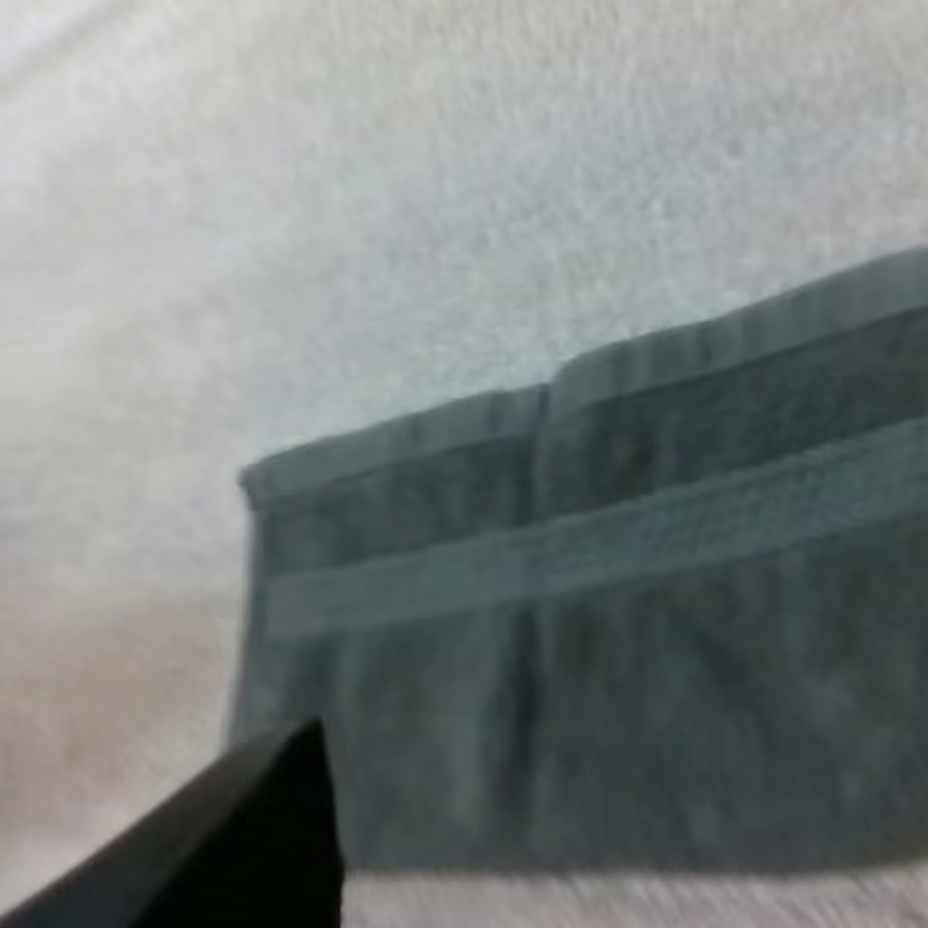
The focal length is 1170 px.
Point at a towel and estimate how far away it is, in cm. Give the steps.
Position in the image: (660, 608)
Edge pixels: (615, 344), (679, 870)
Size in pixels = sqrt((679 - 615)^2 + (870 - 344)^2) = 530 px
True size: about 16.7 cm
Distance = focal length * true size / size in pixels = 1170 * 16.7 / 530 = 36.9 cm
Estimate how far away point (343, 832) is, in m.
0.44
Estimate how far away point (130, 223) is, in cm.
57.1
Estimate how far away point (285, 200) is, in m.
0.50
